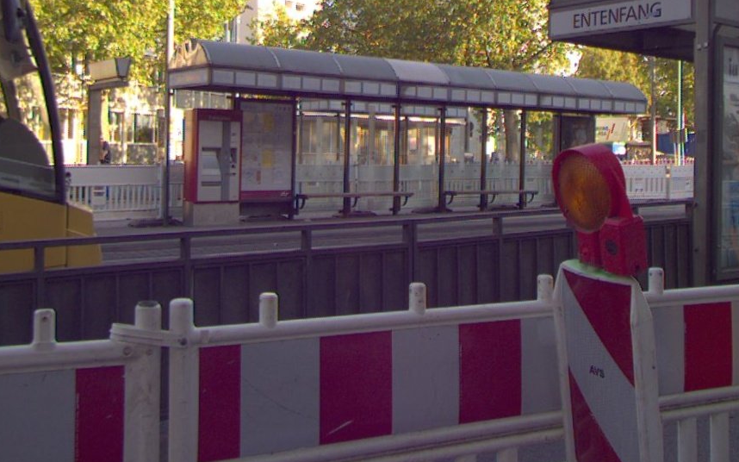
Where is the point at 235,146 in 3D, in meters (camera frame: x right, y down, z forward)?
(-2.37, -1.45, 14.93)

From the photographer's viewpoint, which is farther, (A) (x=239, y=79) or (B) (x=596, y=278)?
(A) (x=239, y=79)

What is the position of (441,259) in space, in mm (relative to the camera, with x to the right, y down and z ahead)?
(433, 157, 5160)

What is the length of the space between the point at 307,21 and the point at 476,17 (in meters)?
16.3

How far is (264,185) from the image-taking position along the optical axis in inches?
628

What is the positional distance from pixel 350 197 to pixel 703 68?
11198 millimetres

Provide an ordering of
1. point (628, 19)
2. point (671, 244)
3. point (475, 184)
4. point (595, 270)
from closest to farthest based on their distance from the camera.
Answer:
point (595, 270) → point (671, 244) → point (628, 19) → point (475, 184)

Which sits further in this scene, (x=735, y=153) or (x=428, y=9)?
(x=428, y=9)

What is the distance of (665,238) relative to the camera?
21.6 ft

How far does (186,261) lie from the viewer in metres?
10.7

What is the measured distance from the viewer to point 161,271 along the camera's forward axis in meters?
9.88

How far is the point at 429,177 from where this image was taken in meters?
19.0

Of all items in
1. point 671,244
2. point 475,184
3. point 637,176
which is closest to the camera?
point 671,244

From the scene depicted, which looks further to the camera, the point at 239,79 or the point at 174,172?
the point at 174,172

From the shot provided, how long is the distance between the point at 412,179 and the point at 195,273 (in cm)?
962

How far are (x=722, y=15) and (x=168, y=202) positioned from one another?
10.6 m

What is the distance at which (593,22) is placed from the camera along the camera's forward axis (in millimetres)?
7437

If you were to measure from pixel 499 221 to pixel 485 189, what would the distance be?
3782mm

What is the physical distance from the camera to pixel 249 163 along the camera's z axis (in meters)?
15.7

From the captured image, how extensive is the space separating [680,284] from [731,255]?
69cm

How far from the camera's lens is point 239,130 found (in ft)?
51.0

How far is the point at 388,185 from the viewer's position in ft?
56.9

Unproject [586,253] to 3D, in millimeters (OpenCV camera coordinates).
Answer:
(1511, 140, 5995)
